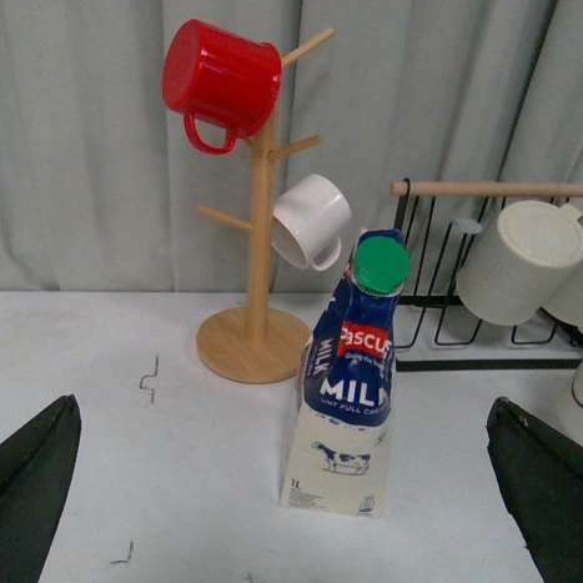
In OpenGL-style texture coordinates with v = 0 at the bottom of the image, which has the smaller v, the green cap at <381, 269> or the cup at <222, 76>?
the green cap
If a sheet slid horizontally across the camera's lens and covered the green cap at <381, 269> before the small white mug at <524, 256>, which side did it come in from, left or right?
left
On which side should I place a label so it stays clear of the green cap at <381, 269>, left or right?
left
To spot the small white mug at <524, 256> near the end of an edge-to-edge sweep of the photo, should the sweep begin at the right or left edge?
left
Scrolling through this picture from its lower end, which of the cup at <222, 76> or the small white mug at <524, 256> do you come across first?
the small white mug
